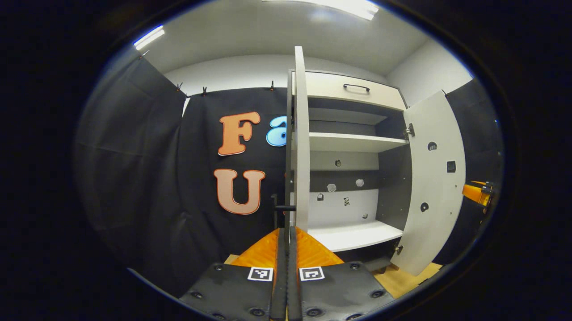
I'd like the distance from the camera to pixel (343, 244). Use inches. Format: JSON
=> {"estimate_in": 15.7}
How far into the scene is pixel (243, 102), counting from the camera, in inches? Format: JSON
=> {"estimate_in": 34.3}
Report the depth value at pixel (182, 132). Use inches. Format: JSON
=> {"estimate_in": 30.8}
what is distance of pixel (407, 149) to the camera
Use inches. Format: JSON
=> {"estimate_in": 16.3}
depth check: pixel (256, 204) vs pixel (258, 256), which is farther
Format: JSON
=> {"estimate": "pixel (256, 204)"}
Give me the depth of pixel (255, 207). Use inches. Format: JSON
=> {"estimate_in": 31.6}
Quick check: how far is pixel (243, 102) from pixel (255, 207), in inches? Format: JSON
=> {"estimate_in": 30.9}
